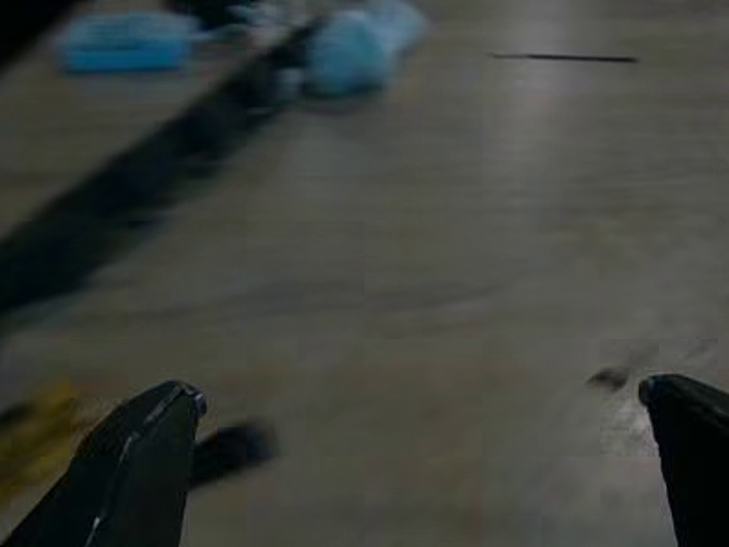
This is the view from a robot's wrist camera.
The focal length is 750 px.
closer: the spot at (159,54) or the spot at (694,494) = spot at (694,494)
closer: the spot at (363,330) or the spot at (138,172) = spot at (363,330)
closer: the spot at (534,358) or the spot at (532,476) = spot at (532,476)
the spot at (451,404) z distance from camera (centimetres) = 24.5
